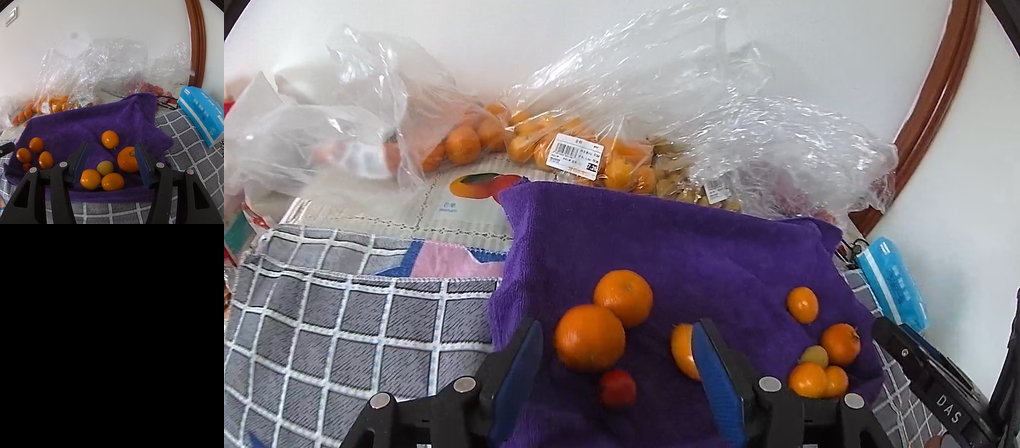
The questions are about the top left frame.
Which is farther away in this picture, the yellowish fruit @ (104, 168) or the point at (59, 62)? I think the point at (59, 62).
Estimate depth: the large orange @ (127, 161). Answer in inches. Approximately 5.6 in.
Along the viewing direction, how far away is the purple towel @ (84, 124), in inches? 10.2 in.
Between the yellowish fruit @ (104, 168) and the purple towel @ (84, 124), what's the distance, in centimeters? Roughly 14.0 cm.
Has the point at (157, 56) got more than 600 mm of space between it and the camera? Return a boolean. False
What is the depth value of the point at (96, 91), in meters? Looks like 0.286 m.
